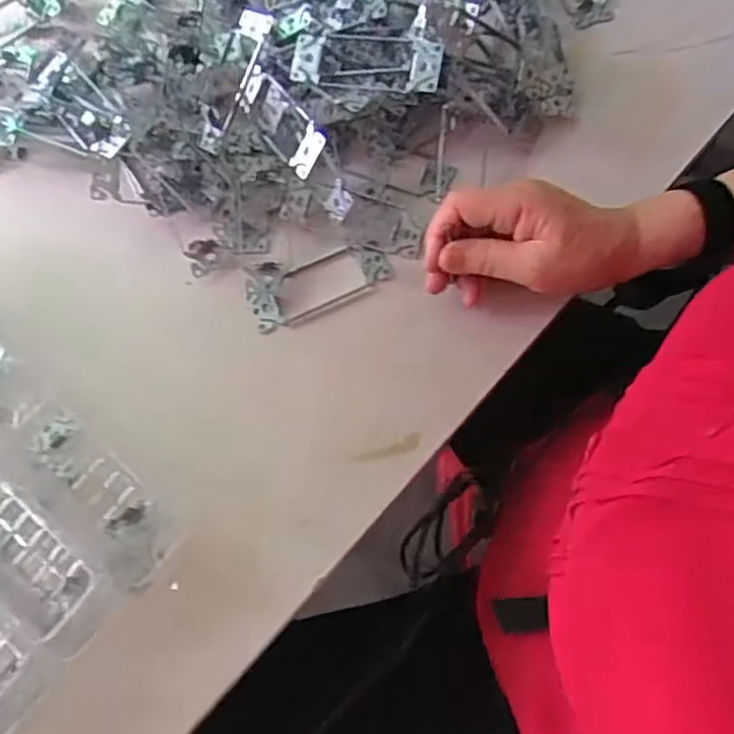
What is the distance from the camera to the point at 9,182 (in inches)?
21.04

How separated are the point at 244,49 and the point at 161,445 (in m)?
0.306

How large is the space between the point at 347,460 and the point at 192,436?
10.3 centimetres

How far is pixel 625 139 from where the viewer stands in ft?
1.695

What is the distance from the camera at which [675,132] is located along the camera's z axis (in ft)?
1.668

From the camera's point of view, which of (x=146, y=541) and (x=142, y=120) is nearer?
(x=146, y=541)

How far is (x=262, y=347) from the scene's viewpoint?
1.604 ft

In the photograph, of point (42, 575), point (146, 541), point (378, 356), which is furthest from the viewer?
point (378, 356)

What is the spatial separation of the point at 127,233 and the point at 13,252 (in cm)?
9.0

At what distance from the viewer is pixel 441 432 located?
469 mm

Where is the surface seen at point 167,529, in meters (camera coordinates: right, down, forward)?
(-0.125, 0.101, 0.428)

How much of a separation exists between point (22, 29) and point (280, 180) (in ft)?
0.861

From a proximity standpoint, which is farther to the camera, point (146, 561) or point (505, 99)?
point (505, 99)

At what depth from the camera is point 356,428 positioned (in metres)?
0.469

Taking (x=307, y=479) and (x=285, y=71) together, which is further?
(x=285, y=71)

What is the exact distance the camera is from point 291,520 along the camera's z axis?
1.471 ft

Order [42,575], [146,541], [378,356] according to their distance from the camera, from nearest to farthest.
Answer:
[42,575] < [146,541] < [378,356]

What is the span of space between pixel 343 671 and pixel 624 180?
19.45 inches

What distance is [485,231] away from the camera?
0.447 metres

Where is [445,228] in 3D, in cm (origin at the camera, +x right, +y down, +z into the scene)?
(5.1, -9.0, 44.5)

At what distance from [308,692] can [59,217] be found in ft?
1.538

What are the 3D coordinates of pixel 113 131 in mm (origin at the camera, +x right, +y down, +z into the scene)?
(-181, -168, 490)

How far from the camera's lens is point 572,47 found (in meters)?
0.539
